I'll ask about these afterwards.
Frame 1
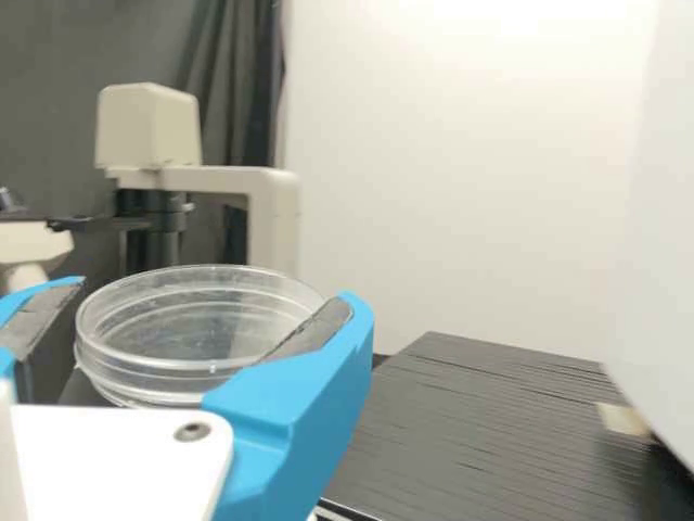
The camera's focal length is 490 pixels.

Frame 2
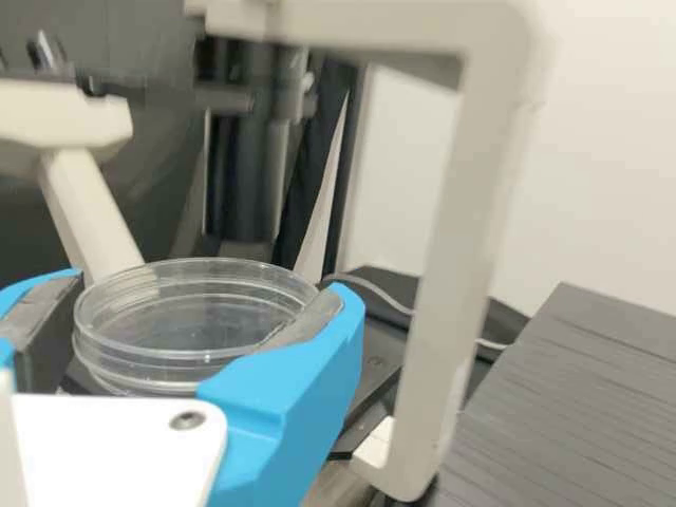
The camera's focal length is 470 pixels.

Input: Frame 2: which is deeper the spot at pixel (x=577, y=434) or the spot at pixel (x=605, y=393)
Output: The spot at pixel (x=605, y=393) is the farther one.
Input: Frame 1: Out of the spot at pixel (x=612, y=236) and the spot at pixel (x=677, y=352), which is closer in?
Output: The spot at pixel (x=677, y=352) is in front.
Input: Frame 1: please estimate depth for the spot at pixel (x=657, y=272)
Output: I'd estimate 0.424m.
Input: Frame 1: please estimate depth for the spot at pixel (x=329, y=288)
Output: About 1.317m.
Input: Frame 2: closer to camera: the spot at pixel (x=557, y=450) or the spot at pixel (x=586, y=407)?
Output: the spot at pixel (x=557, y=450)
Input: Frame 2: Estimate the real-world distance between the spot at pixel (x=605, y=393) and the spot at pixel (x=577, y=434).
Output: The distance is about 0.082m.
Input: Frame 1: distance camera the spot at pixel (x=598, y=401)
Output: 0.571m.
